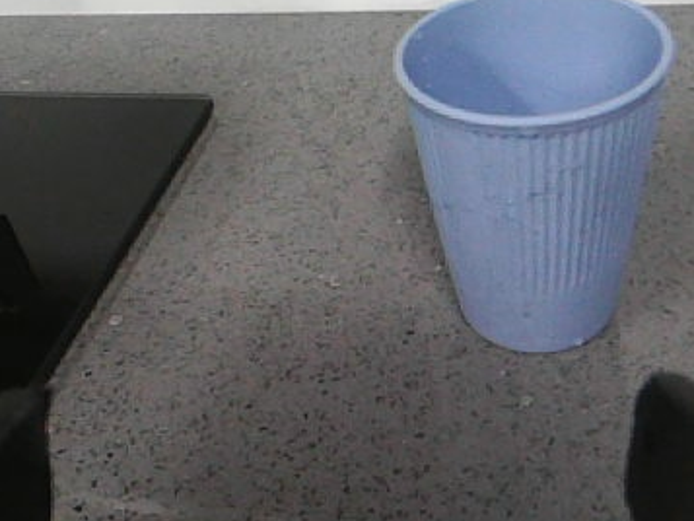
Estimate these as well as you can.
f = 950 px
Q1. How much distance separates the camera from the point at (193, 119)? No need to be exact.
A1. 48 centimetres.

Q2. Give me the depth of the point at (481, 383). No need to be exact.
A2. 33 centimetres.

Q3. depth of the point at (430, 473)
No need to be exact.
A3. 31 centimetres.

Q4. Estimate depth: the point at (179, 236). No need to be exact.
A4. 42 centimetres.

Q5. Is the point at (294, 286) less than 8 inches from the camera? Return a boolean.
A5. False

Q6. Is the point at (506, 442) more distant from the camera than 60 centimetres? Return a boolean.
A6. False

